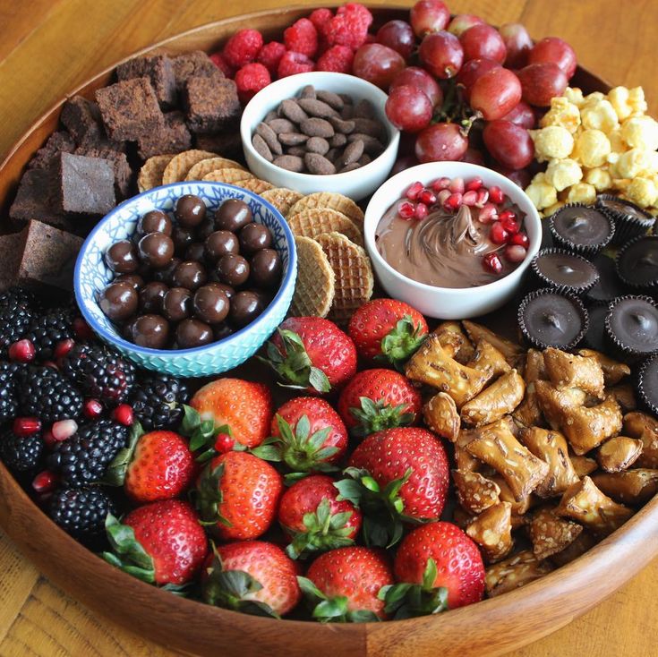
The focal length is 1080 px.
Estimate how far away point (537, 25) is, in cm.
75.9
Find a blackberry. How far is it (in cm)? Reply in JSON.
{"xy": [88, 452], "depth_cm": 50.4}
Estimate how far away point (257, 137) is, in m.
0.64
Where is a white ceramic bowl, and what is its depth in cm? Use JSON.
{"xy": [448, 294], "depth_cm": 57.9}
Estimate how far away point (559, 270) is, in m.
0.58
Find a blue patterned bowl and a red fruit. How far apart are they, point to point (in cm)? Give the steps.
Blue patterned bowl: at (201, 354), depth ≈ 53.8 cm
Red fruit: at (158, 542), depth ≈ 48.9 cm
Gap across the image ≈ 8.5 cm
Depth gap = 53.8 - 48.9 = 4.9 cm
Distance = sqrt(gap across the image^2 + depth gap^2) = sqrt(8.5^2 + 4.9^2) = 9.8 cm
